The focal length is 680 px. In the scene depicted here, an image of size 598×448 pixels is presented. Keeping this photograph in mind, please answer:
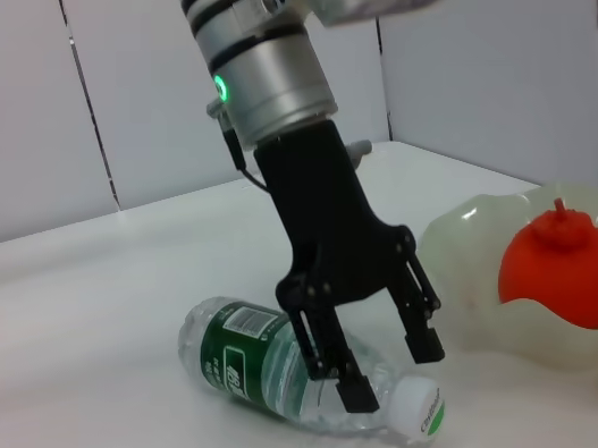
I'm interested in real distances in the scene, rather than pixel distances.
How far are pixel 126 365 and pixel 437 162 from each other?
0.496 meters

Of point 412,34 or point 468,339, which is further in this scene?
point 412,34

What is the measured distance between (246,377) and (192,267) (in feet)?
0.940

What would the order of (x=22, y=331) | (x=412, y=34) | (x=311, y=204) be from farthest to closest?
1. (x=412, y=34)
2. (x=22, y=331)
3. (x=311, y=204)

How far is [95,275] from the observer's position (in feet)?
2.281

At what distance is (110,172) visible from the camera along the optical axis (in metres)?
0.875

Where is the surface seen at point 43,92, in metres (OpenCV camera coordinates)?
(-0.301, -0.155, 0.817)

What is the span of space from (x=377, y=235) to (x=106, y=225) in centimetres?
57.7

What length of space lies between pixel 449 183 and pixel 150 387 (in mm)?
439

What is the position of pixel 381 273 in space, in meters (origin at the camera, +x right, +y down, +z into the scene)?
(0.040, 0.024, 0.331)

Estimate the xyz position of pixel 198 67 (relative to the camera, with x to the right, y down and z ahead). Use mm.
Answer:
(-128, -199, 874)

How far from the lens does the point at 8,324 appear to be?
0.616m

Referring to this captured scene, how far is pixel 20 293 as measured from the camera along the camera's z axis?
68.0 cm

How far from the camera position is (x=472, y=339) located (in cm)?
47.5

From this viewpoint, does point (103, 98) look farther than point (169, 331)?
Yes

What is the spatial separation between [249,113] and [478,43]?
1.653 feet

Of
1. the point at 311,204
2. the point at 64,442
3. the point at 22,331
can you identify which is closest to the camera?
the point at 311,204

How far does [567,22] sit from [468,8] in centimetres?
14.9

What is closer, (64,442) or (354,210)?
(354,210)

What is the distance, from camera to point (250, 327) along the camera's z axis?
0.412 metres

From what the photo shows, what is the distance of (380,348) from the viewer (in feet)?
1.575

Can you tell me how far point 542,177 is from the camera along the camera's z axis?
72.2cm

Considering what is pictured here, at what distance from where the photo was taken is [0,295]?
68.4 cm
